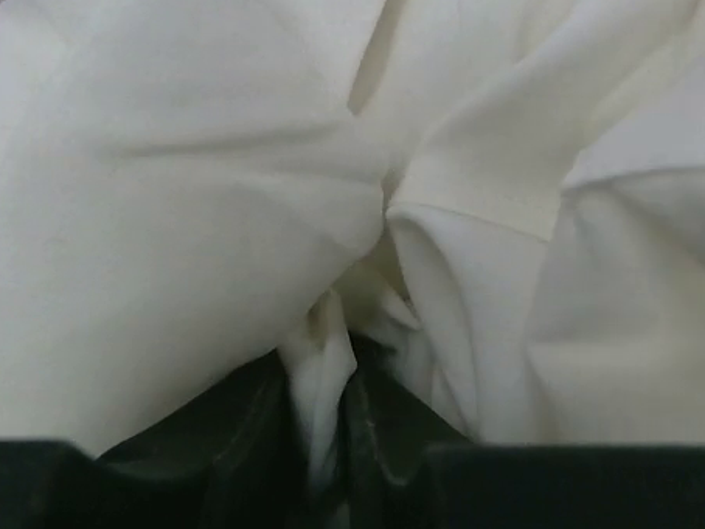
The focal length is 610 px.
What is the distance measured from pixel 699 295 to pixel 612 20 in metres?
0.046

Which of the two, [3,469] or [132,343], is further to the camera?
[132,343]

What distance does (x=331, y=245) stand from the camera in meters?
0.101

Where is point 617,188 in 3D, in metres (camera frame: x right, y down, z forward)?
(0.035, -0.010, 0.081)

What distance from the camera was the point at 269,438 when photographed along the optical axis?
9.2cm

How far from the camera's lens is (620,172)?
0.080 m

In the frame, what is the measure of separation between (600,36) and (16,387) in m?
0.102

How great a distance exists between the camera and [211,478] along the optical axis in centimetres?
5.9

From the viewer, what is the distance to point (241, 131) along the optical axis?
0.092 metres

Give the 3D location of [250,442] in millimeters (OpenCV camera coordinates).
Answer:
(-14, 24, 80)

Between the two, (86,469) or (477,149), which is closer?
(86,469)

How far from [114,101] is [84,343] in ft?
0.116

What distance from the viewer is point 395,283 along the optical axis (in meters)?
0.114

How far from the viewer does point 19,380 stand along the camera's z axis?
0.082 metres

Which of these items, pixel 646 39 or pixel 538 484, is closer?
pixel 538 484

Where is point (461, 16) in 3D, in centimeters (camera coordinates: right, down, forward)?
(1.8, -4.2, 10.2)

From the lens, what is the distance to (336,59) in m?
0.102

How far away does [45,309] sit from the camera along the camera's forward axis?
84 millimetres

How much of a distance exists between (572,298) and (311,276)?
0.041 m

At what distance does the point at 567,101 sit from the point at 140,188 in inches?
2.69
